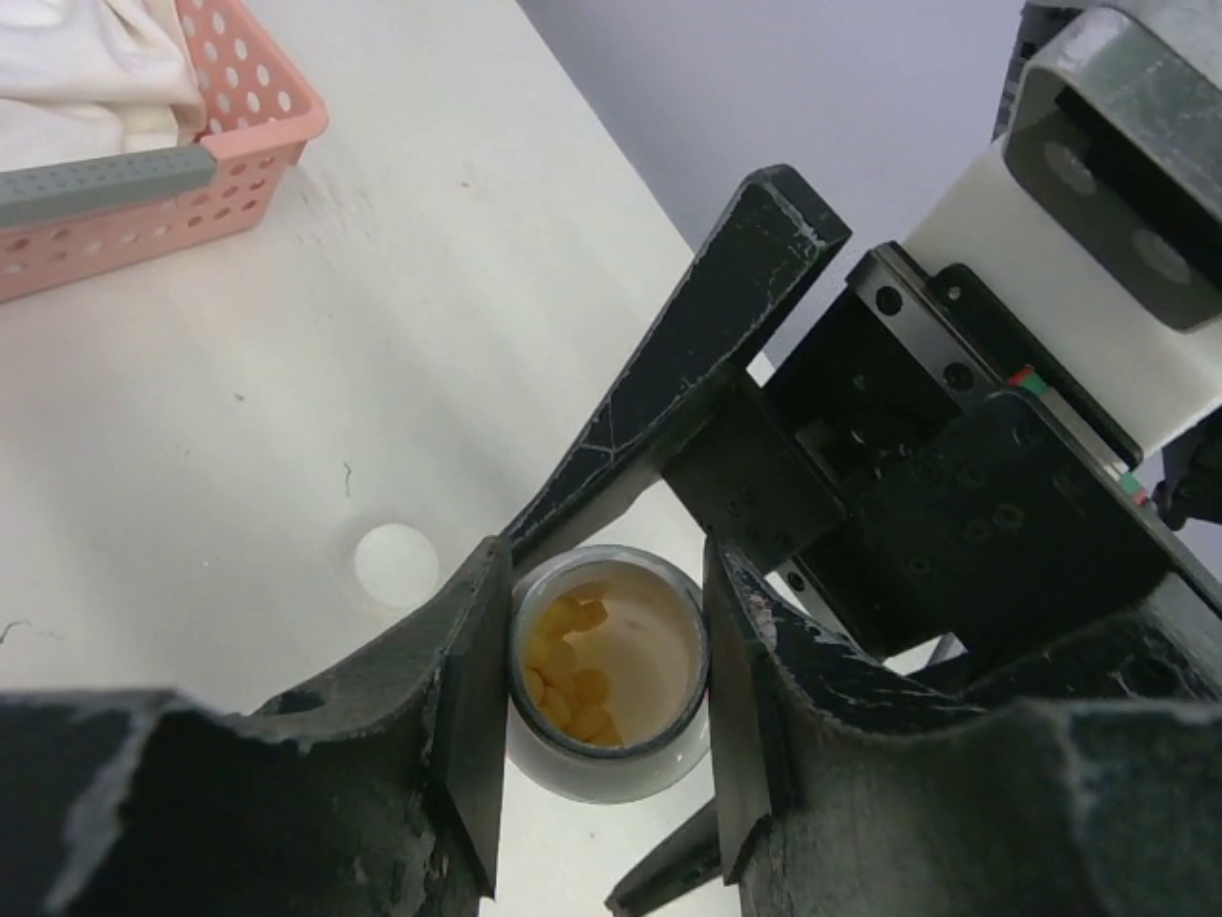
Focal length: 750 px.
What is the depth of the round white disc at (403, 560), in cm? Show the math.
Actual size ≈ 3.6 cm
Opposite edges: (367, 590), (428, 541)
Apparent size = √((428 − 367)² + (590 − 541)²) = 78 px
Distance = focal length × actual size ÷ apparent size = 750 × 3.6 ÷ 78 = 34.6 cm
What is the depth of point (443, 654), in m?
0.089
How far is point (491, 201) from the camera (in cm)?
49.0
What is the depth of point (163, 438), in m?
0.306
